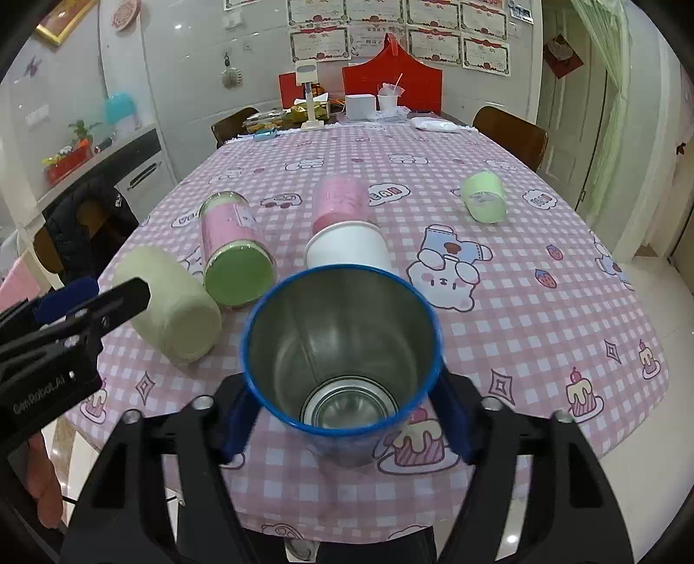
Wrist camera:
The camera sees point (255, 161) at a depth of 54 cm.
From the lens, point (373, 213) is about 34 cm away.
In this image, the depth of point (513, 405) is roughly 16 cm.
Of point (153, 142) and point (288, 207), the one with the larger depth is point (153, 142).
A straight line from point (369, 169) to point (365, 511) would be 48 cm long.
